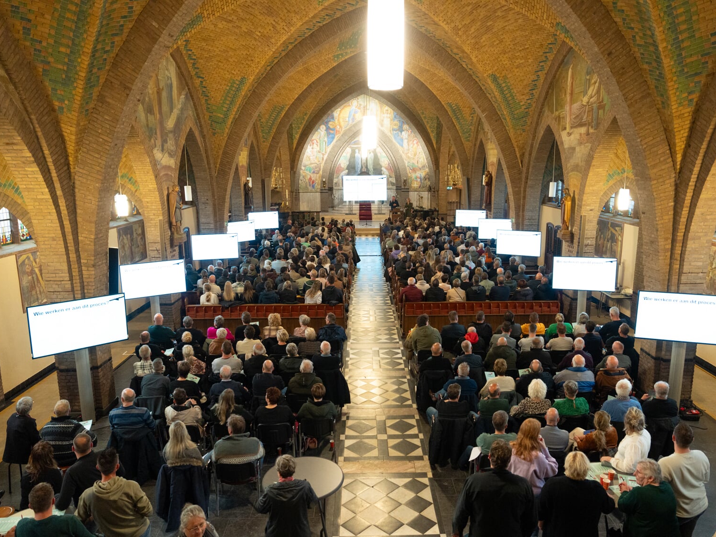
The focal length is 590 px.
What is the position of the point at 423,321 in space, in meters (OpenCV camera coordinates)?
(1.08, 0.89, 9.74)

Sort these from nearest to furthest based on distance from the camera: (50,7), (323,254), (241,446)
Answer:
(241,446)
(50,7)
(323,254)

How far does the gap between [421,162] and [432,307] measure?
2650cm

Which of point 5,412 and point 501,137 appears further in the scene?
point 501,137

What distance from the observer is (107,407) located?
9439 millimetres

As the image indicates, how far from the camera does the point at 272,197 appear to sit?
3031 cm

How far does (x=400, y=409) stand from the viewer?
368 inches

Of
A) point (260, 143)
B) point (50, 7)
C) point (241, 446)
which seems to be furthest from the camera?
point (260, 143)

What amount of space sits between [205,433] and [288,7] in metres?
10.6

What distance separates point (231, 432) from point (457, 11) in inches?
465

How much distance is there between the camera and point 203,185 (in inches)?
662

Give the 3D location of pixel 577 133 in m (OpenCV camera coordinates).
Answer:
(5.05, -3.10, 13.41)

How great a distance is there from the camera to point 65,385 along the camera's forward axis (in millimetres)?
9173

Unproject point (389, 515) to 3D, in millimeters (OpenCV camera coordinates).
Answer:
(355, 2733, 6512)

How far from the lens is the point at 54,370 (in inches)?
461

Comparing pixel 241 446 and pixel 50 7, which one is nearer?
pixel 241 446

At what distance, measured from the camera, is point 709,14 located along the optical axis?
294 inches

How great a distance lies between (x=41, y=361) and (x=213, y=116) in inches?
314

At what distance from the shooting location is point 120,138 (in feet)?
30.9

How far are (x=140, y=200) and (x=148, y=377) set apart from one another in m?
6.98

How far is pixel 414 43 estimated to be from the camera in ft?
56.7

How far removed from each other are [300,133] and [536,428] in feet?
86.7
